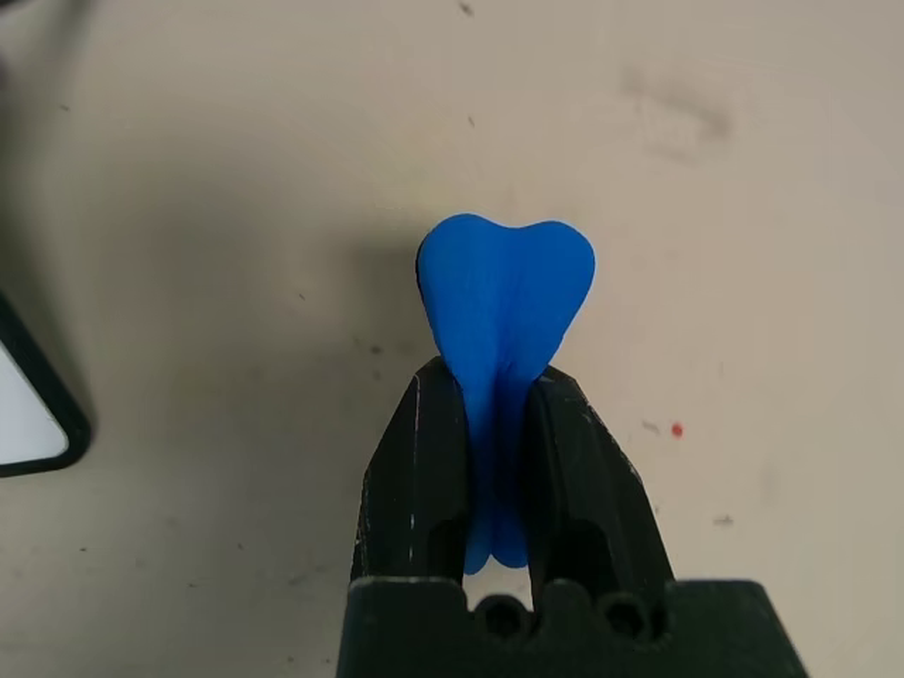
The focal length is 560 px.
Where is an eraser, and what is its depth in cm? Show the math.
Location: (506, 305)
Edges: (506, 226), (506, 564)
Span in pixels = 564 - 226 = 338 px
Real span ≈ 6.8 cm
Distance = focal length * real span / span in pixels = 560 * 6.8 / 338 = 11.3 cm
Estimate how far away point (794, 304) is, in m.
0.146
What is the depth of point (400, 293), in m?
0.152
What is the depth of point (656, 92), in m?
0.155
